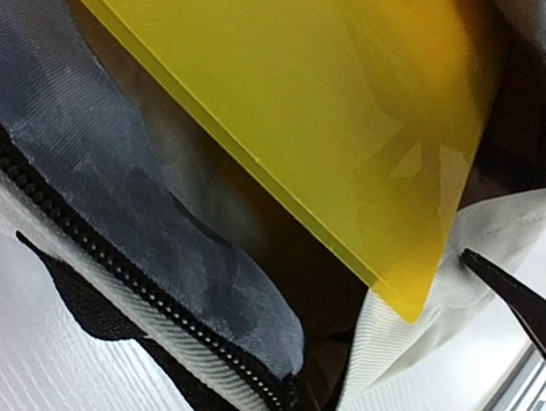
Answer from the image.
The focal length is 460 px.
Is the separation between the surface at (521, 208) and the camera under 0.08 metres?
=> No.
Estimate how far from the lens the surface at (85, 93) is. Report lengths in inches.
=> 4 inches.
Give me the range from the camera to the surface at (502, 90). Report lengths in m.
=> 0.21 metres.
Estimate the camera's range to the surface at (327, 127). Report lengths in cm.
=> 14 centimetres.
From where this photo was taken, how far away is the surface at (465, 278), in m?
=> 0.19 metres.
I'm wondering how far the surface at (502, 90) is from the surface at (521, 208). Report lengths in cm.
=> 6 centimetres.
